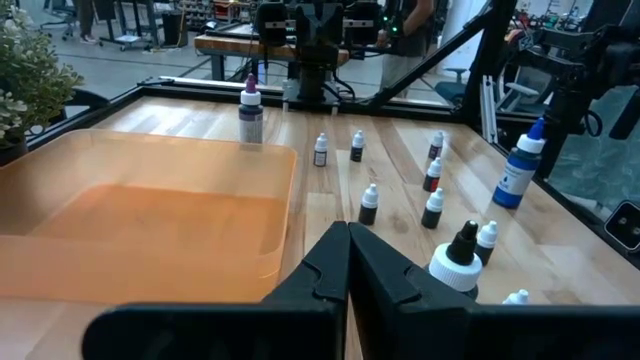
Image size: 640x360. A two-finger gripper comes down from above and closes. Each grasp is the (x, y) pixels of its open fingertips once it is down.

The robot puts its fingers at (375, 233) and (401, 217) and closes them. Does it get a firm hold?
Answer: No

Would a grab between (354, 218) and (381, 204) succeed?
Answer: Yes

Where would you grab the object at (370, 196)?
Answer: [[352, 204], [385, 216]]

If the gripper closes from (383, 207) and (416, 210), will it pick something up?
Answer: No

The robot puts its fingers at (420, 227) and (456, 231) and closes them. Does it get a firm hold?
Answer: No

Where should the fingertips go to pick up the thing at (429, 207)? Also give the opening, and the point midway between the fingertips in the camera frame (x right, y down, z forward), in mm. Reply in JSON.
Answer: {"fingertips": [[413, 214], [447, 216]], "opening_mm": 38, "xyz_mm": [120, 36, 359]}

